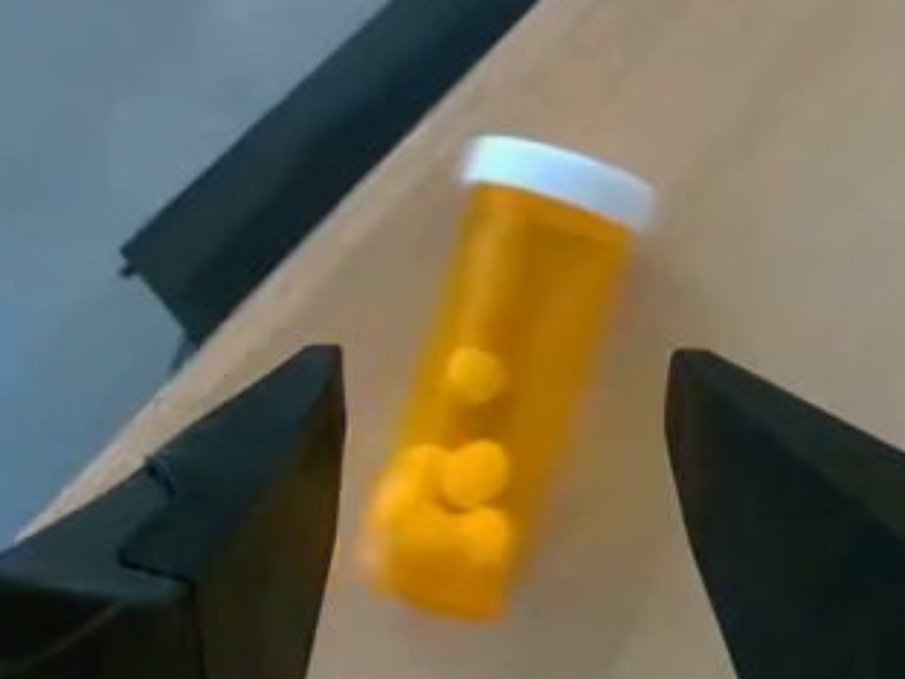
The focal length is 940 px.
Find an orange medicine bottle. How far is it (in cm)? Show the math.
Position in the image: (491, 425)
Edges: (429, 614), (568, 153)
Apparent size = sqrt((568 - 429)**2 + (614 - 153)**2) = 481 px
Physical size ~ 6.8 cm
Depth = focal length * physical size / apparent size = 940 * 6.8 / 481 = 13.3 cm
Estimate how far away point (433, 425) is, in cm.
13.4
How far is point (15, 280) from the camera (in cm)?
111.2
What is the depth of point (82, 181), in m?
1.125
